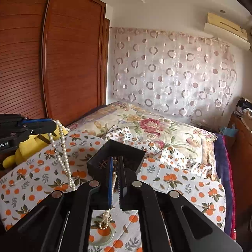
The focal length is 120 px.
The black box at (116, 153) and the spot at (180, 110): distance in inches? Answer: 74.7
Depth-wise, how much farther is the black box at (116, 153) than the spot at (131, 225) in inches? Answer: 7.5
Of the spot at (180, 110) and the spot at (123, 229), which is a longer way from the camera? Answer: spot at (180, 110)
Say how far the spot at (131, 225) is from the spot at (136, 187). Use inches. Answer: 8.7
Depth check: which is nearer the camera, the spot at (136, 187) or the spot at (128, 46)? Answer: spot at (136, 187)
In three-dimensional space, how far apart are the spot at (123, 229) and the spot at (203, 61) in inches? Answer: 86.1
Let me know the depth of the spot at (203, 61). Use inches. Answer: 55.8
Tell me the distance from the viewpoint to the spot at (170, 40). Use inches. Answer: 59.9
